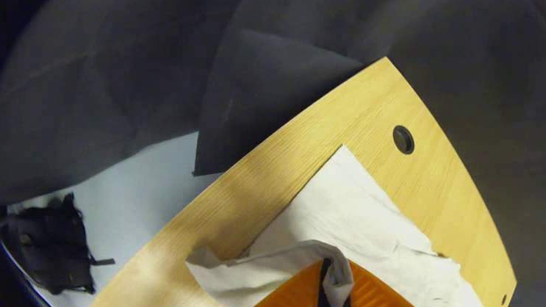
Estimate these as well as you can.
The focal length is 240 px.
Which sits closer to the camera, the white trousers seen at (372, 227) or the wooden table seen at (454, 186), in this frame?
the white trousers

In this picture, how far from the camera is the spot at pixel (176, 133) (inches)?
33.5 in

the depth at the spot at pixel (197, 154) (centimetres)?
77.9 cm

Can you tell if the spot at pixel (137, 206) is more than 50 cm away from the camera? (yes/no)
yes

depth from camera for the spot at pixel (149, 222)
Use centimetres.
79.2 cm

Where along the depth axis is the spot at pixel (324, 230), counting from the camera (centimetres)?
25.6 cm

